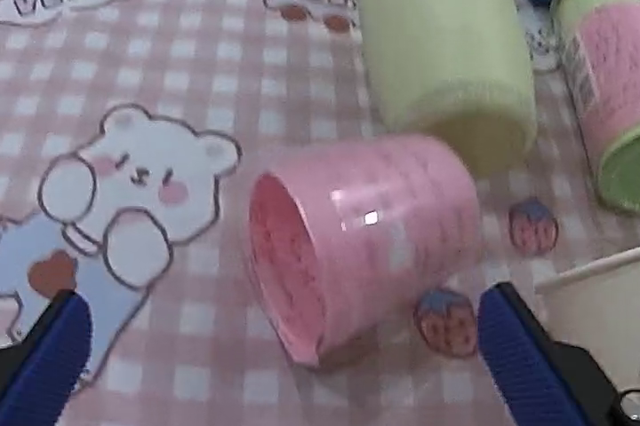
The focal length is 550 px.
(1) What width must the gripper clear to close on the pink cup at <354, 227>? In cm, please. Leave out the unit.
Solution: 5.8
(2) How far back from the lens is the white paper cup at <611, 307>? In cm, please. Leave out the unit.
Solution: 13.6
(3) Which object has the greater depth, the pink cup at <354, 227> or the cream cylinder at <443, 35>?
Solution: cream cylinder
